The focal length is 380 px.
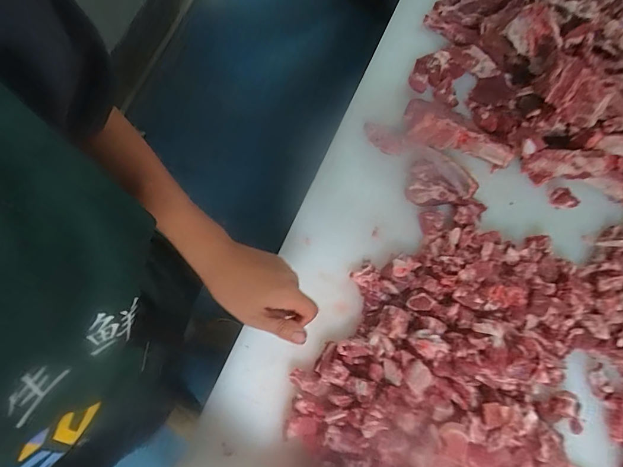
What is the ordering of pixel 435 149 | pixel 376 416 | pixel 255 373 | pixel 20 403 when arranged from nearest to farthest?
pixel 20 403 → pixel 376 416 → pixel 255 373 → pixel 435 149

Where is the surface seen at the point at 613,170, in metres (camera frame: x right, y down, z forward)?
(0.449, -0.093, 0.562)

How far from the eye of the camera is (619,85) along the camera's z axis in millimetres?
520

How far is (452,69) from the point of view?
2.027ft

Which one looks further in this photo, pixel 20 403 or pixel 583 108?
pixel 583 108

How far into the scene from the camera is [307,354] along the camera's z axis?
513 mm

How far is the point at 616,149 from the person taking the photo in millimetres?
550

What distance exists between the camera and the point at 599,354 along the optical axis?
524mm

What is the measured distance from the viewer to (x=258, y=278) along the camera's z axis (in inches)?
16.09

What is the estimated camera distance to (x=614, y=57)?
534mm

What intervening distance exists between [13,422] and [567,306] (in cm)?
60.6

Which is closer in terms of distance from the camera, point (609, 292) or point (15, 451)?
point (15, 451)

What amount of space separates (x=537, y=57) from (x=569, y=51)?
51mm

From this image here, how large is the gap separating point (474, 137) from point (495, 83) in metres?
0.110

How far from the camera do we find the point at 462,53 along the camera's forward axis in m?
0.597

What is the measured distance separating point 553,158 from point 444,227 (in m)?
0.177

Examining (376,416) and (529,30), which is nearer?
(376,416)

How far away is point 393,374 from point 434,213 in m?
0.235

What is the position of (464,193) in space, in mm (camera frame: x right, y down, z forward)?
(226, -59, 561)

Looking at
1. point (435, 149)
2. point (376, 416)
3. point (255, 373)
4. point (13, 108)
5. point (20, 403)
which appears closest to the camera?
point (13, 108)

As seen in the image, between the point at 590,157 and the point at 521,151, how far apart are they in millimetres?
90

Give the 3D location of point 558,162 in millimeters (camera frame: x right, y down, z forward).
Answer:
(348, -101, 535)

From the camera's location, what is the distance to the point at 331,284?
55.0 cm
